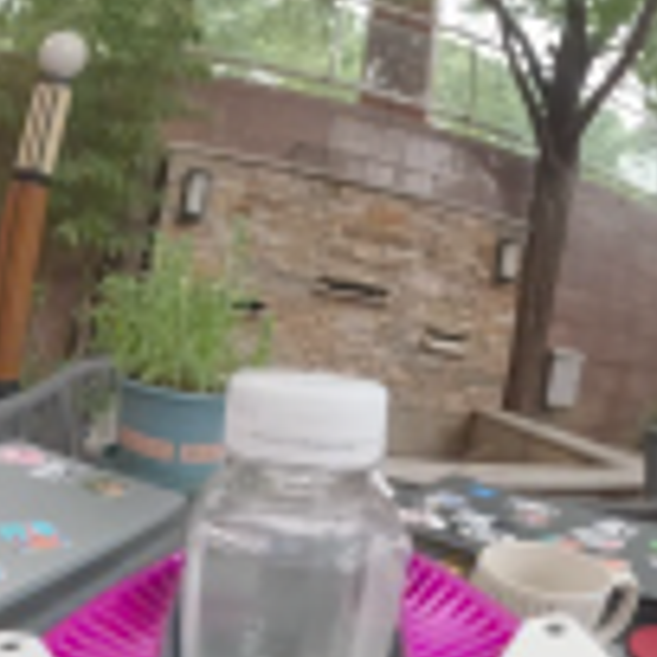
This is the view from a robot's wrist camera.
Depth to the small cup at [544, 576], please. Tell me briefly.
Somewhere near 0.34m.
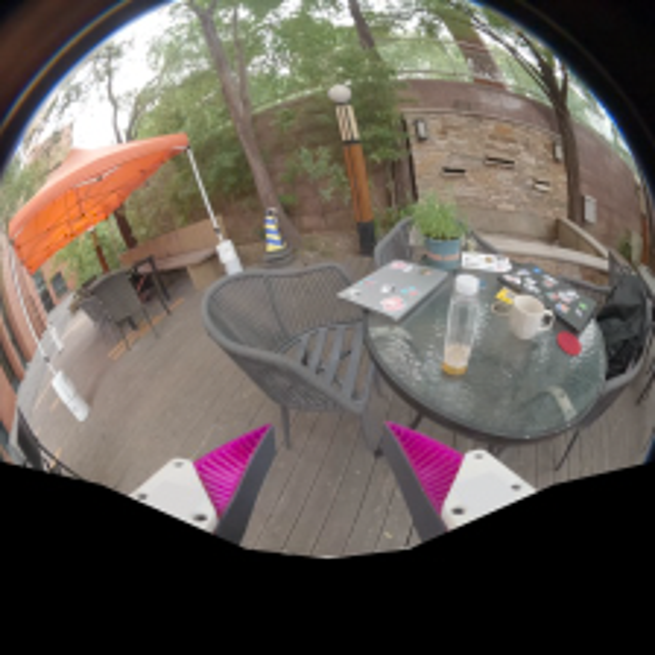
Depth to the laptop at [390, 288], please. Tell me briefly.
Somewhere near 0.76m.
